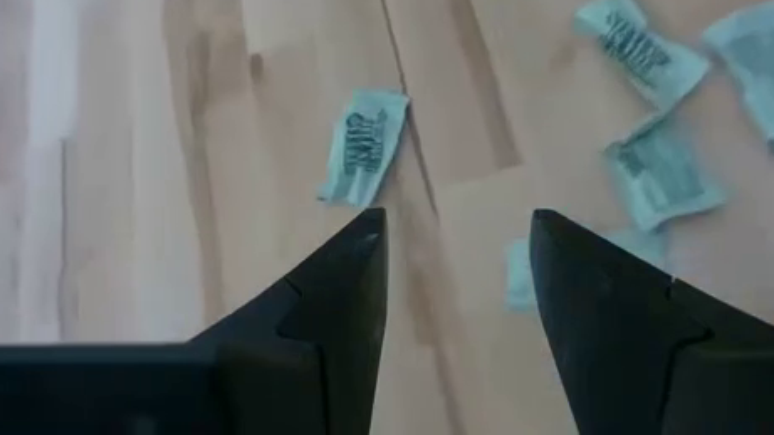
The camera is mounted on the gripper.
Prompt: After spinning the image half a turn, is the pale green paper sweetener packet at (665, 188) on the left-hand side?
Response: Yes.

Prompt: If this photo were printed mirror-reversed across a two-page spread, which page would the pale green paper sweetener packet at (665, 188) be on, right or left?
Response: Left.

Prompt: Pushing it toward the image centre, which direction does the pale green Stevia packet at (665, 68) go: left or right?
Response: Left.

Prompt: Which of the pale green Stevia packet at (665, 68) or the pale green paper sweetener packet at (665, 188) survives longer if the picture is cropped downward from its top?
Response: The pale green paper sweetener packet.

